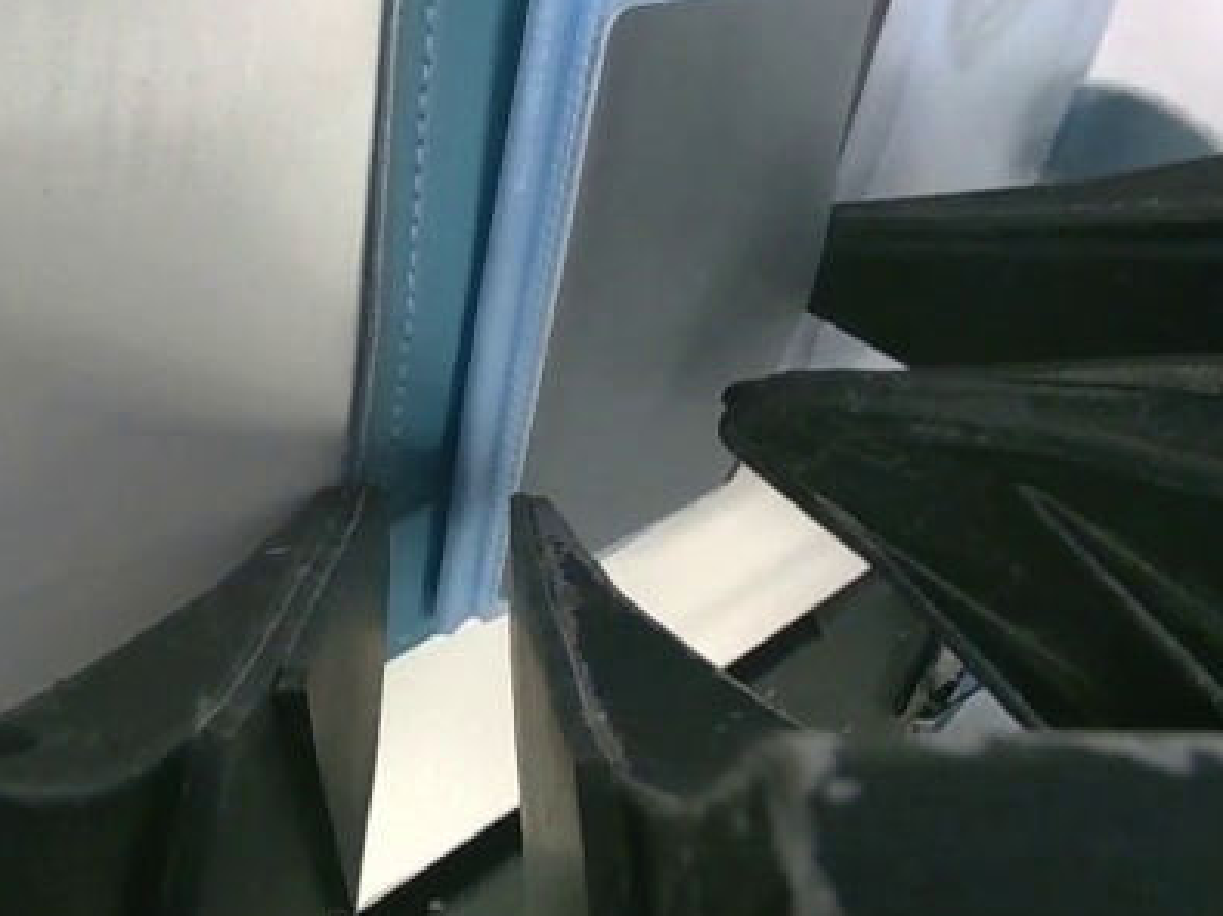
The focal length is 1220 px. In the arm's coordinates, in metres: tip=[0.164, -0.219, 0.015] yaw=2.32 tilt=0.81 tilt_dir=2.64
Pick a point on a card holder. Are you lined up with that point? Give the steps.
Card holder: at (441, 177)
Spot straight below the gripper: (410, 483)
Error right in the picture ~ 0.006 m
Error up in the picture ~ 0.041 m
Picture right, in the arm's axes = (cos(yaw), sin(yaw)) = (cos(2.32), sin(2.32)) = (-0.681, 0.732)
Picture up, in the arm's axes = (-sin(yaw), cos(yaw)) = (-0.732, -0.681)
Move = error right * picture right + error up * picture up = 0.006 * (-0.681, 0.732) + 0.041 * (-0.732, -0.681) = (-0.034, -0.024) m
Goal = tip + move = (0.164, -0.219) + (-0.034, -0.024) = (0.130, -0.243) m
Distance to move = sqrt((-0.034)**2 + (-0.024)**2) = 0.042 m
Lined up (within 0.02 m)? 0.042 >= 0.02, so no
